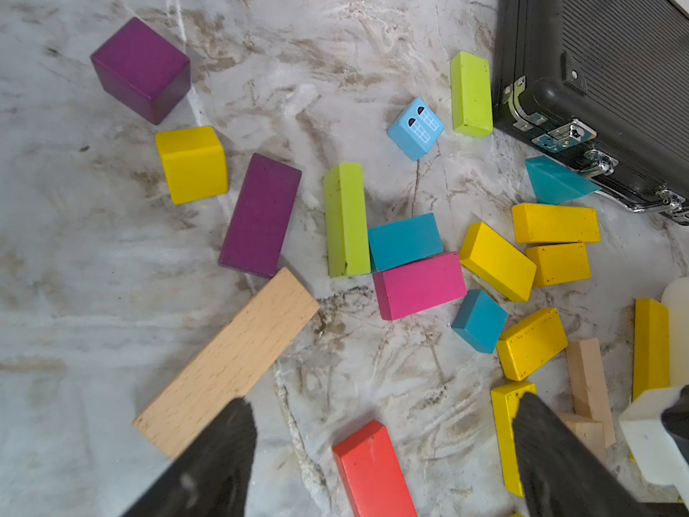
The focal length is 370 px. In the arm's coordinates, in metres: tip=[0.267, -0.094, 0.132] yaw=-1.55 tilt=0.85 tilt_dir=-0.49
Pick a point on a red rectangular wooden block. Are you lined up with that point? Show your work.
Red rectangular wooden block: at (372, 472)
Going straight down, the gripper lands at: (276, 358)
Offset right in the image ≈ 0.051 m
Offset up in the image ≈ -0.055 m
Image right, in the arm's axes = (cos(yaw), sin(yaw)) = (cos(-1.55), sin(-1.55)) = (0.021, -1.000)
Image up, in the arm's axes = (-sin(yaw), cos(yaw)) = (1.000, 0.021)
Move = offset right × image right + offset up × image up = 0.051 × (0.021, -1.000) + (-0.055) × (1.000, 0.021) = (-0.054, -0.052) m
Target = tip + move = (0.267, -0.094) + (-0.054, -0.052) = (0.213, -0.146) m
Length of the move = √((-0.054)² + (-0.052)²) = 0.075 m
Lined up (within 0.02 m)? 0.075 ≥ 0.02, so no
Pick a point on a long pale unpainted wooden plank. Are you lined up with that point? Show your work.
Long pale unpainted wooden plank: at (231, 364)
Going straight down, the gripper lands at: (276, 358)
Offset right in the image ≈ -0.024 m
Offset up in the image ≈ -0.001 m
Image right, in the arm's axes = (cos(yaw), sin(yaw)) = (cos(-1.55), sin(-1.55)) = (0.021, -1.000)
Image up, in the arm's axes = (-sin(yaw), cos(yaw)) = (1.000, 0.021)
Move = offset right × image right + offset up × image up = -0.024 × (0.021, -1.000) + (-0.001) × (1.000, 0.021) = (-0.002, 0.024) m
Target = tip + move = (0.267, -0.094) + (-0.002, 0.024) = (0.265, -0.070) m
Length of the move = √((-0.002)² + 0.024²) = 0.024 m
Lined up (within 0.02 m)? 0.024 ≥ 0.02, so no
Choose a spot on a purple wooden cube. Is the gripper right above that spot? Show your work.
Purple wooden cube: at (140, 68)
Going straight down, the gripper lands at: (276, 358)
Offset right in the image ≈ -0.076 m
Offset up in the image ≈ 0.126 m
Image right, in the arm's axes = (cos(yaw), sin(yaw)) = (cos(-1.55), sin(-1.55)) = (0.021, -1.000)
Image up, in the arm's axes = (-sin(yaw), cos(yaw)) = (1.000, 0.021)
Move = offset right × image right + offset up × image up = -0.076 × (0.021, -1.000) + 0.126 × (1.000, 0.021) = (0.124, 0.079) m
Target = tip + move = (0.267, -0.094) + (0.124, 0.079) = (0.391, -0.015) m
Length of the move = √(0.124² + 0.079²) = 0.147 m
Lined up (within 0.02 m)? 0.147 ≥ 0.02, so no
